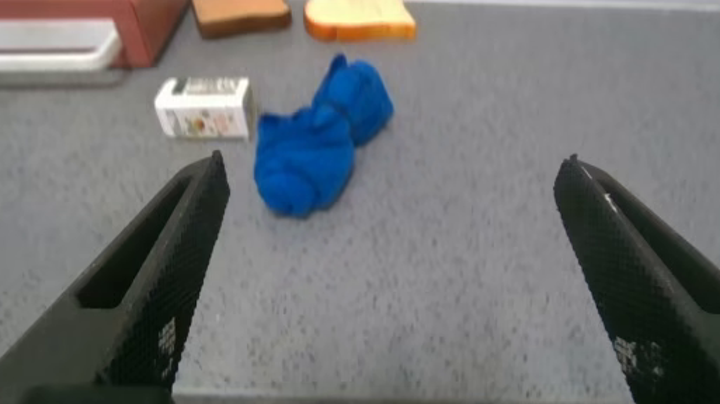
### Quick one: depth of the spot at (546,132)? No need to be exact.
~44 centimeters

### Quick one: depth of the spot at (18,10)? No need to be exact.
~45 centimeters

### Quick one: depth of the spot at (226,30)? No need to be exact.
~55 centimeters

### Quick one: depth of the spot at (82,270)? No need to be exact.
~32 centimeters

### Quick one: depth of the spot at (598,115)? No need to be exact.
~46 centimeters

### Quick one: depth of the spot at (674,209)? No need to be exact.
~37 centimeters

